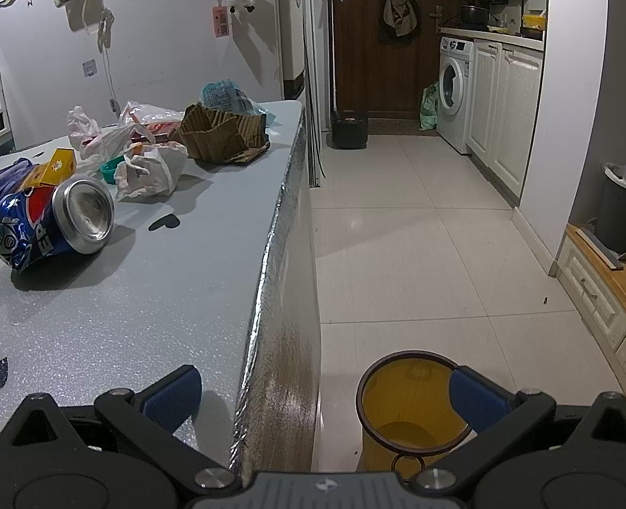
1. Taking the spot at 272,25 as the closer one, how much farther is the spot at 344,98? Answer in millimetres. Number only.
2045
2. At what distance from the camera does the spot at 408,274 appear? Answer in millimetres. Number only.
1295
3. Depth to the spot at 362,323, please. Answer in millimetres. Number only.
1118
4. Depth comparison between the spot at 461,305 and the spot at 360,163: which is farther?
spot at 360,163
